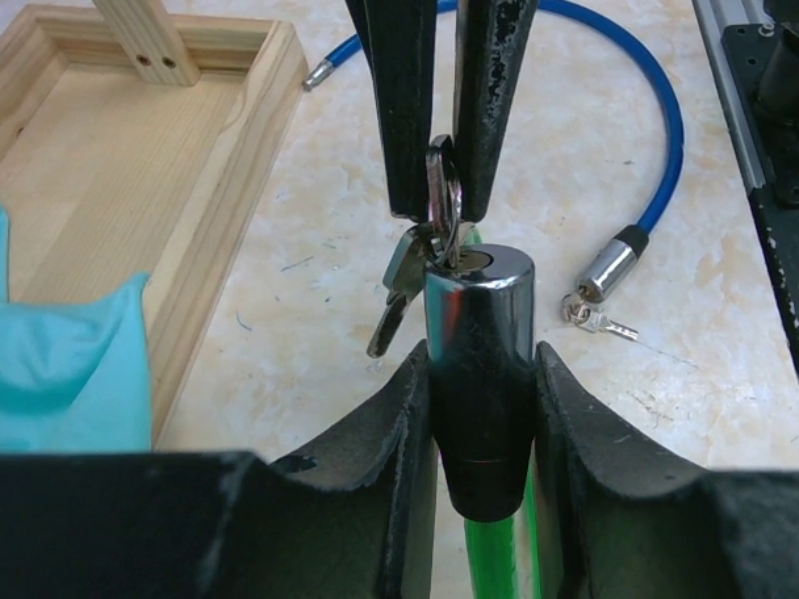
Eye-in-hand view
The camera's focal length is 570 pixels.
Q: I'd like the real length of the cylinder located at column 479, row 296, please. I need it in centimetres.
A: approx. 5.8 centimetres
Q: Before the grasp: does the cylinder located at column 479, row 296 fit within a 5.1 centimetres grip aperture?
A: yes
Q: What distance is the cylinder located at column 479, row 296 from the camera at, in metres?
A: approx. 0.099 metres
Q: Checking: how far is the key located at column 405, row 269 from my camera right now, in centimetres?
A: approx. 10.9 centimetres
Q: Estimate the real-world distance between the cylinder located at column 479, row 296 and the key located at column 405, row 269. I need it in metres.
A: approx. 0.018 metres
